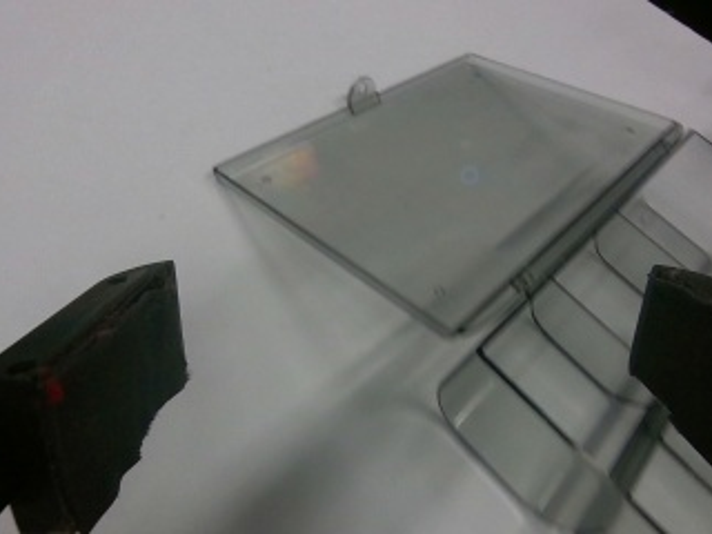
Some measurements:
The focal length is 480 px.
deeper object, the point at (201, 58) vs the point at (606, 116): the point at (606, 116)
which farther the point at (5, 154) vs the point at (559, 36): the point at (559, 36)
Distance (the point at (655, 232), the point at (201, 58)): 0.248 m
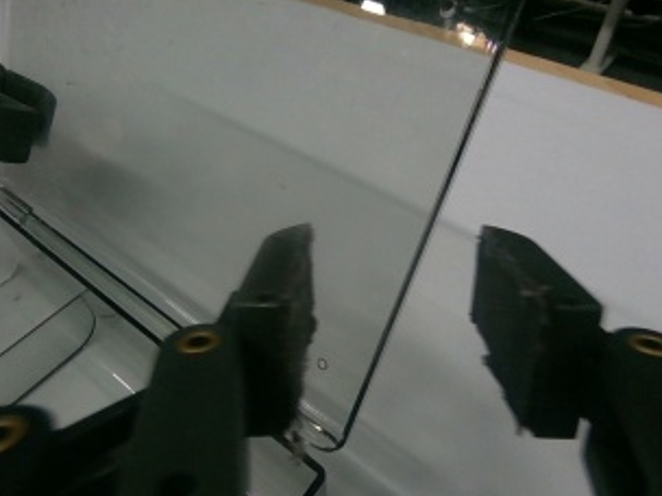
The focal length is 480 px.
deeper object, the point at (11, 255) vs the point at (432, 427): the point at (11, 255)
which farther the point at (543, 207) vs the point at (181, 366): the point at (543, 207)
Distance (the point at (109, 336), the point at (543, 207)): 0.216 m
